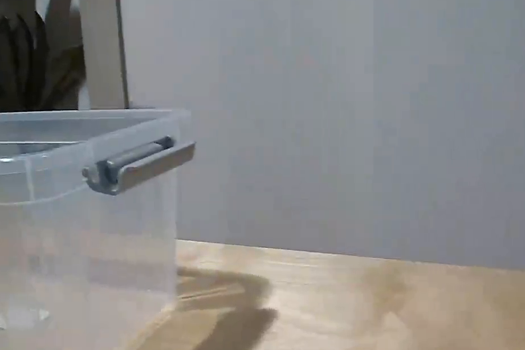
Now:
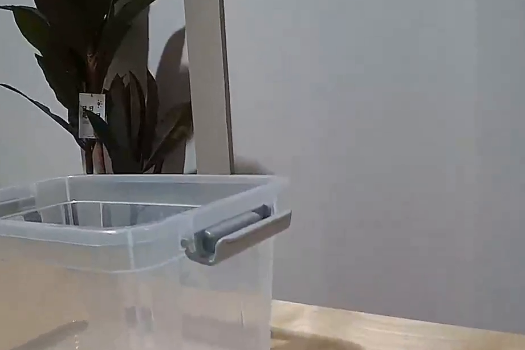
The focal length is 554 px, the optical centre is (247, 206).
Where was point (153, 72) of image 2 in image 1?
[42, 14]
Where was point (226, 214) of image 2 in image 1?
[127, 144]
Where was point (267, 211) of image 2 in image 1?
[170, 142]
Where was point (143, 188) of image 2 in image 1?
[36, 126]
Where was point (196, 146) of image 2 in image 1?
[89, 92]
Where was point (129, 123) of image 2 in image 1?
[17, 68]
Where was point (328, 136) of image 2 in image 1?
[226, 82]
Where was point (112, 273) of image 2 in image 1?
[11, 206]
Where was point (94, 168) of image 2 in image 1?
out of view
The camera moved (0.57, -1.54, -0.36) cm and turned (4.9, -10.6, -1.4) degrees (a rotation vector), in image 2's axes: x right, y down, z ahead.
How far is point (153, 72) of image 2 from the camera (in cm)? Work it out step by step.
Match in image 1: (42, 14)
Lens distortion: too large to triangulate
Depth ≈ 169.4 cm
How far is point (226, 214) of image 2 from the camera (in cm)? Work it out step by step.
Match in image 1: (127, 144)
Lens distortion: small
Without the rotation = (127, 144) rotated by (-4.9, 10.6, 1.4) degrees = (233, 191)
Disparity in y = 191 - 214 = -23 px
Pixels from centre = 191 - 206 = -15 px
Depth = (focal length · move down - pixels from centre · move ahead) / disparity = (554 · (-1.54) - (-15) · (-0.36)) / (-23) = (-853.16 - 5.4) / (-23) = -858.56 / (-23) = 37.3 cm
